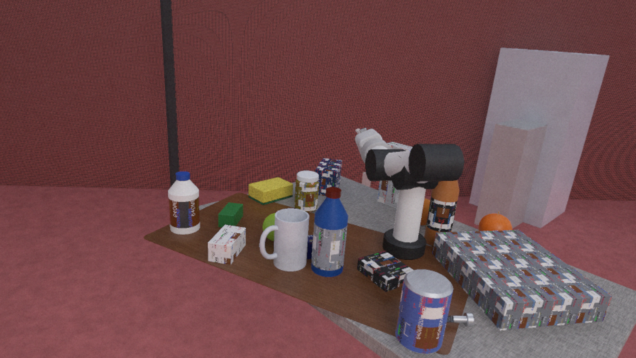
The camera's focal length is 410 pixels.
the box @ <329, 174>–the point at <374, 241> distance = 29.8 centimeters
the sponge @ <270, 190>–the can @ <423, 311> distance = 62.4 centimeters
further back: the can @ <423, 311> or the box @ <329, 174> = the box
closest to lens, the sponge @ <270, 190> or the block @ <230, 214> = the block
farthest of the point at <477, 259> and the point at <331, 179> = the point at <331, 179>
the point at <251, 192> camera depth = 116.7 centimeters
extra depth of the point at <28, 263> over the point at <374, 241> = 126.3 centimeters
